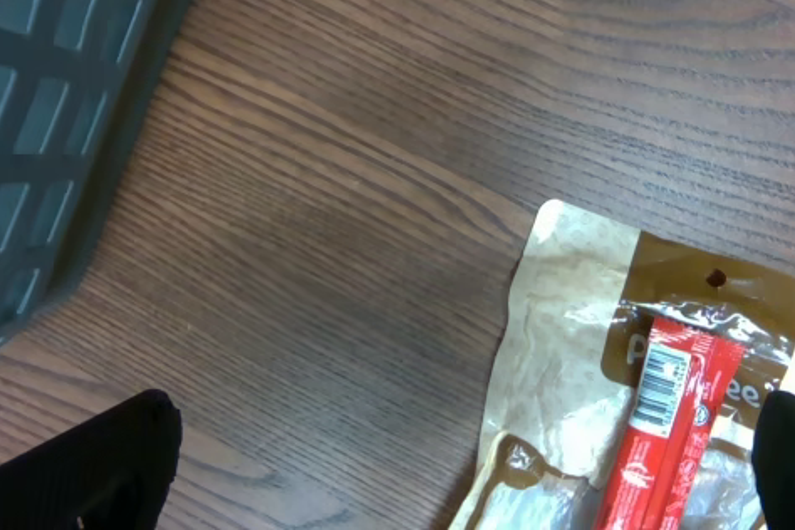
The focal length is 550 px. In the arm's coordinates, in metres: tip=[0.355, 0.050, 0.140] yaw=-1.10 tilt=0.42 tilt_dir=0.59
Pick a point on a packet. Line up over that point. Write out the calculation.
Packet: at (607, 277)
Spot straight below the gripper: (473, 292)
Gap right in the picture ≈ 0.058 m
Gap up in the picture ≈ 0.009 m
Picture right, in the arm's axes = (cos(yaw), sin(yaw)) = (cos(-1.10), sin(-1.10)) = (0.454, -0.891)
Picture up, in the arm's axes = (-sin(yaw), cos(yaw)) = (0.891, 0.454)
Move = gap right * picture right + gap up * picture up = 0.058 * (0.454, -0.891) + 0.009 * (0.891, 0.454) = (0.034, -0.048) m
New position = tip + move = (0.355, 0.050) + (0.034, -0.048) = (0.389, 0.002) m
Distance to move = sqrt(0.034^2 + (-0.048)^2) = 0.059 m
Lined up before moving (within 0.02 m)? 0.059 >= 0.02, so no
